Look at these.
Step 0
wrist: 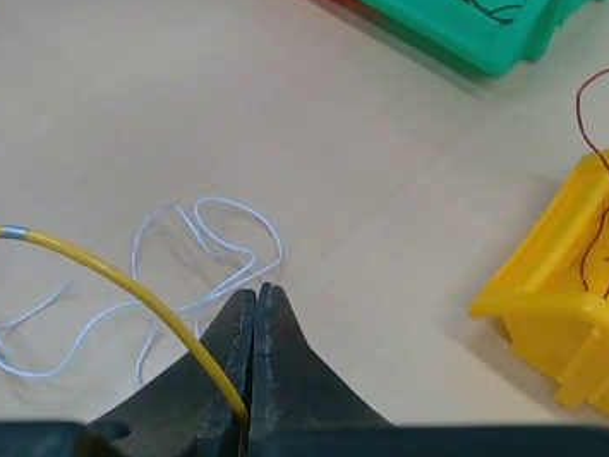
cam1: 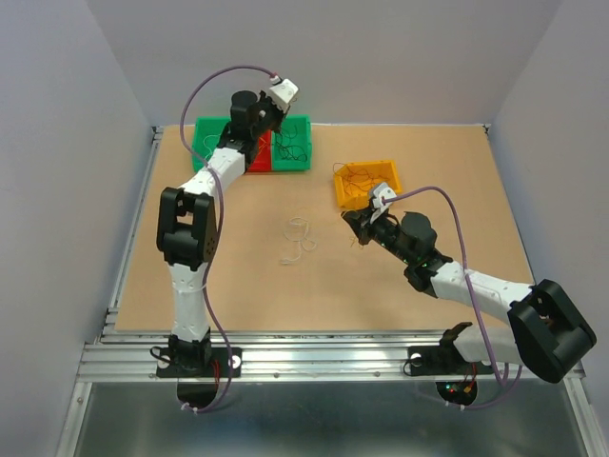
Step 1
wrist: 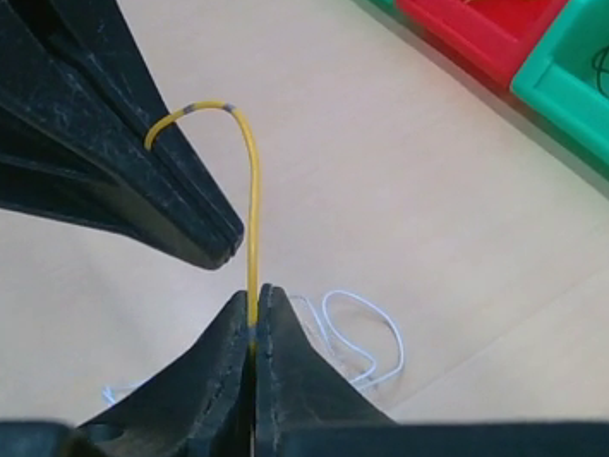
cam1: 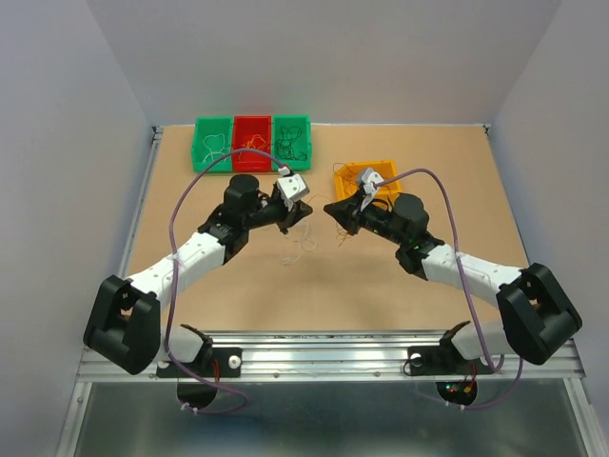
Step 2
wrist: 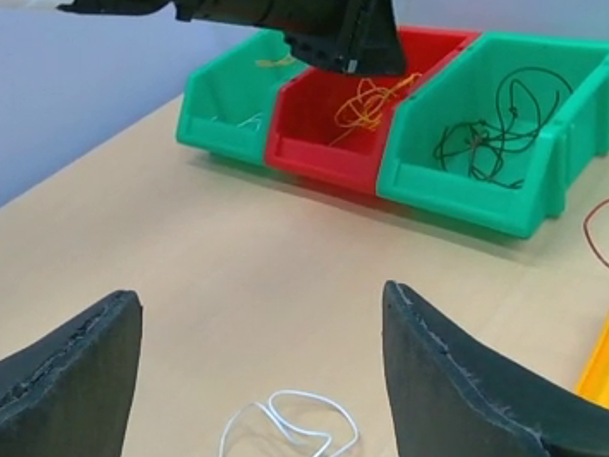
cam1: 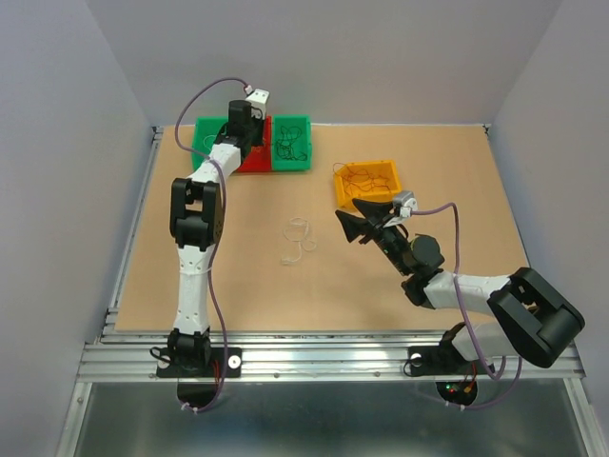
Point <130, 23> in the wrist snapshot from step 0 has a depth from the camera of 0.47 meters.
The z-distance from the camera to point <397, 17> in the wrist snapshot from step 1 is 0.53 meters.
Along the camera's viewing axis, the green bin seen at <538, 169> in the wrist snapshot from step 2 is 0.44 meters out.
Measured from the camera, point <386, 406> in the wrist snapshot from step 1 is 0.34 meters away.
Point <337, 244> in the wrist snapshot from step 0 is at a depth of 0.37 meters.
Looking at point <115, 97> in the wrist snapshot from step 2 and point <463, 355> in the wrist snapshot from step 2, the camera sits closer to point <463, 355> in the wrist snapshot from step 2.
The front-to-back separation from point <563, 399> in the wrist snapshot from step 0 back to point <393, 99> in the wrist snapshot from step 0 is 0.12 meters.
